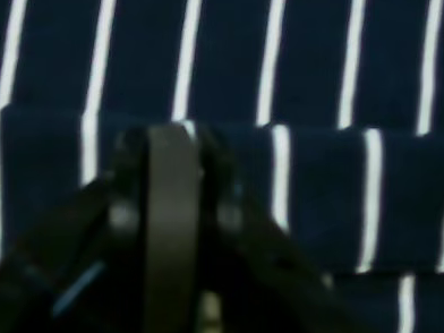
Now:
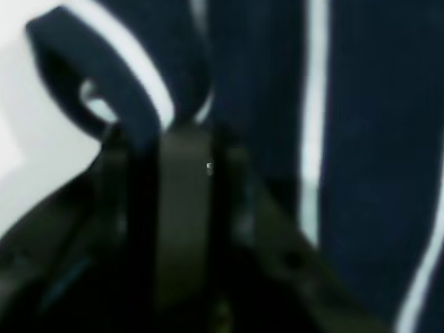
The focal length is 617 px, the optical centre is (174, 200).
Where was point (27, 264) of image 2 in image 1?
on the gripper
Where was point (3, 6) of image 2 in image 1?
out of view
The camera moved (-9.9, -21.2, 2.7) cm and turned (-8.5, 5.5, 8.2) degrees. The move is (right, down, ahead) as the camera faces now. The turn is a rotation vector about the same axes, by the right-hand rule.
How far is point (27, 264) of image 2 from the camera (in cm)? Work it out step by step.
Match in image 1: it moves with the camera, so can't triangulate
Depth by eye ≈ 8.7 cm
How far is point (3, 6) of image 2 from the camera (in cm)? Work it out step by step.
Match in image 1: out of view, so can't triangulate
Depth by eye ≈ 17.4 cm
